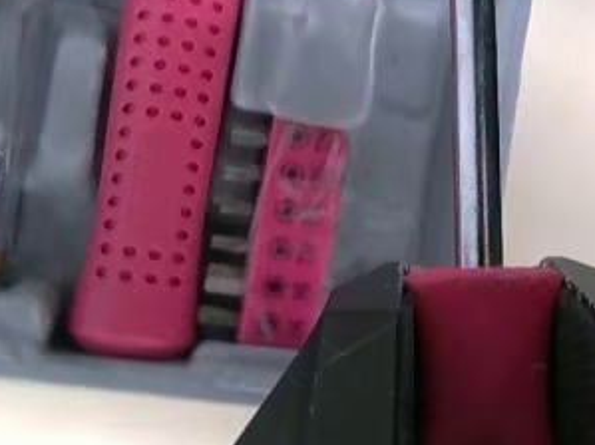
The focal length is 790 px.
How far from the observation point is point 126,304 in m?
0.15

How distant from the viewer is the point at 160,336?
0.16 metres

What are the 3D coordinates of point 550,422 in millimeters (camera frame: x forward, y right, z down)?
(82, 27, 22)

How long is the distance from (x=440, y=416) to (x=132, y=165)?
92 mm

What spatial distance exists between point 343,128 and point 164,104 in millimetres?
36

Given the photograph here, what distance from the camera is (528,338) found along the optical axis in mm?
82

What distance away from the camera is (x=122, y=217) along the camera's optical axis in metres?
0.15

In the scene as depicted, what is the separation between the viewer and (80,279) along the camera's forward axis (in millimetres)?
158

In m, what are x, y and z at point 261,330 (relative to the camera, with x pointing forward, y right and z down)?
(0.162, -0.007, 0.022)

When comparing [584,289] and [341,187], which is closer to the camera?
[584,289]

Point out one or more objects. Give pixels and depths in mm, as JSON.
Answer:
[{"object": "steel-shafted screwdriver", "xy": [476, 406], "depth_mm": 83}]

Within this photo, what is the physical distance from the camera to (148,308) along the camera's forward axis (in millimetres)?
156

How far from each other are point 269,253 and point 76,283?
0.04 m

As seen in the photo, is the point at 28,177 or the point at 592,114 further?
the point at 592,114

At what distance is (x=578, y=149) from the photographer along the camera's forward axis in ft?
0.63

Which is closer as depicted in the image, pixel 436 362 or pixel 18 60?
pixel 436 362

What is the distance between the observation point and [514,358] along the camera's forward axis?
82mm
